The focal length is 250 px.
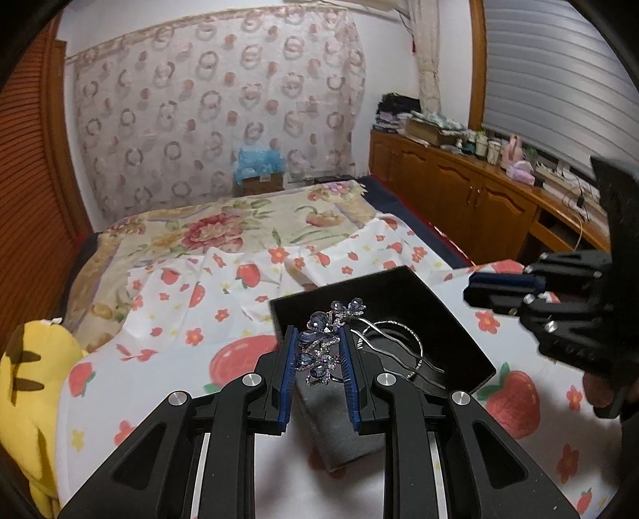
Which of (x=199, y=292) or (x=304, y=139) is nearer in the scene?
(x=199, y=292)

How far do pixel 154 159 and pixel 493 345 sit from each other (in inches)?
80.65

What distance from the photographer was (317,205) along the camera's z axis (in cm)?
110.6

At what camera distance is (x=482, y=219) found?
114.6 cm

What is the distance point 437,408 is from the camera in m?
0.067

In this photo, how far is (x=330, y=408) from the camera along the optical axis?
6.19 inches

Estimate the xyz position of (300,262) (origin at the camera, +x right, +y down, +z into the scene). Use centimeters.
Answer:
(-4.7, -2.5, 62.6)

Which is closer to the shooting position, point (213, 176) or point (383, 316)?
point (383, 316)

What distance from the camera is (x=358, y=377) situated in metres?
0.083

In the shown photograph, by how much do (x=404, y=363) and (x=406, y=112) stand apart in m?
2.021

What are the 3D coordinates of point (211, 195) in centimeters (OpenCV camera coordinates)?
(-85.2, -60.8, 175.1)

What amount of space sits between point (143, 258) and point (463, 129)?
195.6cm

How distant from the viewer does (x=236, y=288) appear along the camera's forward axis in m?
0.644

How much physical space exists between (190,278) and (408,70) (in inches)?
92.86

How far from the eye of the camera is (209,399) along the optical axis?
0.233ft

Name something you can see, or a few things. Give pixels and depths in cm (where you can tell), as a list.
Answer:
- open black box (475, 361): 14.7 cm
- yellow plush toy (28, 379)

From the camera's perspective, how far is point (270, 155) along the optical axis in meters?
1.709

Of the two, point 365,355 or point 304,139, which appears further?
point 304,139
